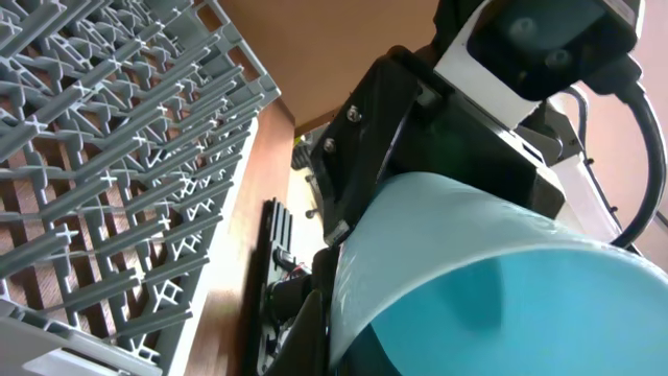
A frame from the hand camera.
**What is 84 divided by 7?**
It is 12

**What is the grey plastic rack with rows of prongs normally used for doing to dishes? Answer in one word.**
Drying

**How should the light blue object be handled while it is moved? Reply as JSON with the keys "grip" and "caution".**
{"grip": "hold the rim firmly but gently", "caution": "move slowly and avoid knocking it against the prongs"}

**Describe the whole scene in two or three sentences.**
A black and white robot gripper holds a smooth, light blue, curved object close to the camera. To the left is a grey plastic rack with many prongs, resting on a brown surface. Dark mechanical equipment is visible further back, in front of a plain wall.

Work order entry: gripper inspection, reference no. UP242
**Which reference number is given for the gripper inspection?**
UP242

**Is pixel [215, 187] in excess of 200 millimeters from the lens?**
Yes.

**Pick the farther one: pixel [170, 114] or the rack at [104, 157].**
Pixel [170, 114].

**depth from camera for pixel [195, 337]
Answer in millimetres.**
378 millimeters.

